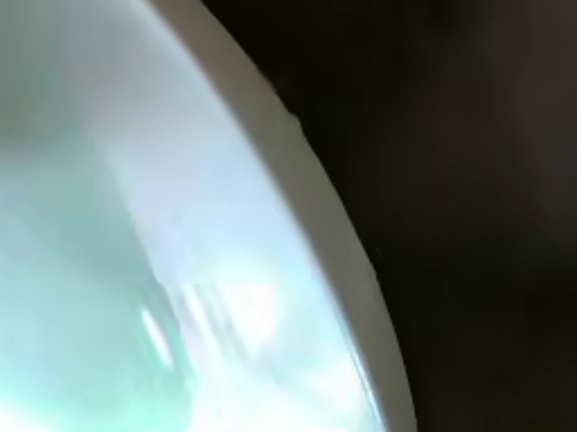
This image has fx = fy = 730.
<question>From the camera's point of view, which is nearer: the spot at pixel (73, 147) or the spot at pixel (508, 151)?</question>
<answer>spot at pixel (508, 151)</answer>
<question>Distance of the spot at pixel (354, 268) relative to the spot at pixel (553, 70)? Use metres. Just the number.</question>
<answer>0.034</answer>
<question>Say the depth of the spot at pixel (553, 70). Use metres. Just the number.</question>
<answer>0.077</answer>
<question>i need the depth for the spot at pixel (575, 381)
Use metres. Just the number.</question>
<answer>0.087</answer>
